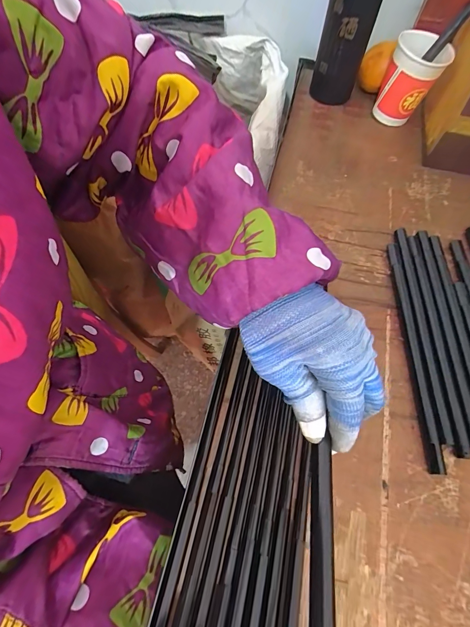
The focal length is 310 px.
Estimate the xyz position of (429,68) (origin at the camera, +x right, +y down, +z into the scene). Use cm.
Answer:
(24.2, -30.5, 38.1)

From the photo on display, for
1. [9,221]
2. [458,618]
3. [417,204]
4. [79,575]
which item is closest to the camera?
[9,221]

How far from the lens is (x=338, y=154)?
1.400 ft

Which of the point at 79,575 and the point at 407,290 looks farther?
the point at 407,290

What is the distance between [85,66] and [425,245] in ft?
1.16

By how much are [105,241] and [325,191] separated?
0.34m

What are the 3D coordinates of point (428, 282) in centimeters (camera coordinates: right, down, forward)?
(20.7, -3.3, 32.9)

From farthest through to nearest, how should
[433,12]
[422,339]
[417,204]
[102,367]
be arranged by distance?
[433,12]
[417,204]
[102,367]
[422,339]

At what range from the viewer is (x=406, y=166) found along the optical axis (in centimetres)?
41.6

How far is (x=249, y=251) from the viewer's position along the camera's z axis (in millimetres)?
178

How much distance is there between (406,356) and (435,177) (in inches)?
10.53

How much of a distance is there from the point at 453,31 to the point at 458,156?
16.0cm

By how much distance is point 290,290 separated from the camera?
0.17 meters

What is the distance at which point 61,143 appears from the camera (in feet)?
0.65

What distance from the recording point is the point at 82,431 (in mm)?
290

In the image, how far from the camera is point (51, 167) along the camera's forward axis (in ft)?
0.67

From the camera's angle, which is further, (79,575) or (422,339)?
(422,339)

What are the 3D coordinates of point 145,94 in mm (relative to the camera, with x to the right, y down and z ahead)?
(-61, -148, 208)

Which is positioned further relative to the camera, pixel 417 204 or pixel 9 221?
pixel 417 204

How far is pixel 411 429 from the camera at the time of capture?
27.0cm

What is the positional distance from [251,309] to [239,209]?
0.195 feet

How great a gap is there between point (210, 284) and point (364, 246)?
239mm

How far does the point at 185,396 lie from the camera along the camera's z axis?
893mm
